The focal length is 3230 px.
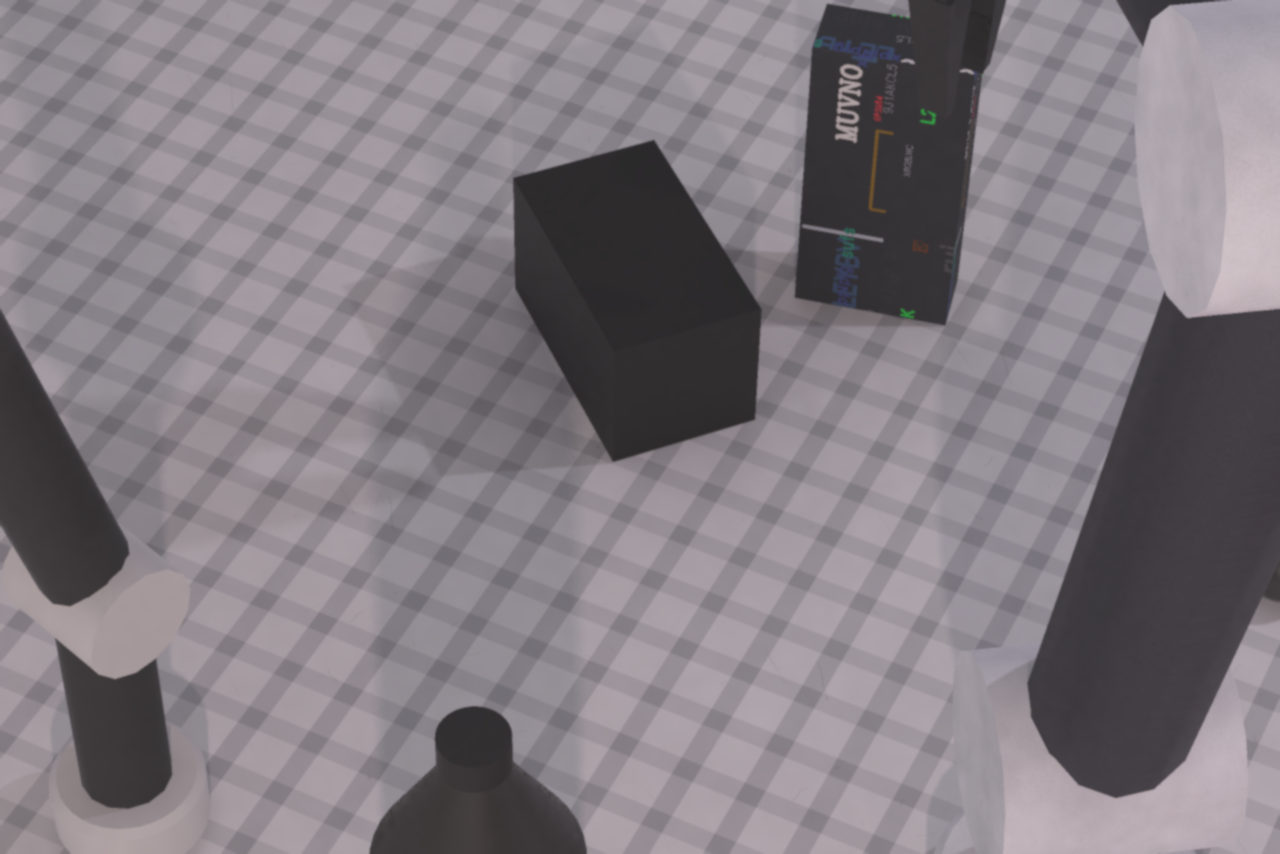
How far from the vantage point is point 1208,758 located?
4.636ft

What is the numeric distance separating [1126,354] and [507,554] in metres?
0.38

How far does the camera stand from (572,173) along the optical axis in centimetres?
179.6

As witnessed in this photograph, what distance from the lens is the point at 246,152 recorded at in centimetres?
193.5

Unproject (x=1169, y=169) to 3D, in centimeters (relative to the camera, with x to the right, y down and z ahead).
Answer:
(17.4, -8.4, 105.8)

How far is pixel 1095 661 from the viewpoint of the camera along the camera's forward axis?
132.0 centimetres

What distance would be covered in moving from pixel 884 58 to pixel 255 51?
467 mm

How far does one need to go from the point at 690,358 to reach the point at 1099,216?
0.31 meters

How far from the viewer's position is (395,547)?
172.0 centimetres

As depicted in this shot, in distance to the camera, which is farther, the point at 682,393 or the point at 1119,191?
the point at 1119,191

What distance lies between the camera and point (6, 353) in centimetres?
130.4

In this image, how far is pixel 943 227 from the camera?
1.79 meters

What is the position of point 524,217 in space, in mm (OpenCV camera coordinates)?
(-64, -117, 1795)

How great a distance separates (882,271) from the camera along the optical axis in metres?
1.82

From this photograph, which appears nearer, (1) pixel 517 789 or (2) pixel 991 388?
(1) pixel 517 789

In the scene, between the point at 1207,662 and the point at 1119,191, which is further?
the point at 1119,191

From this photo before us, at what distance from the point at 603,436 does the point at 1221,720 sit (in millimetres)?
464
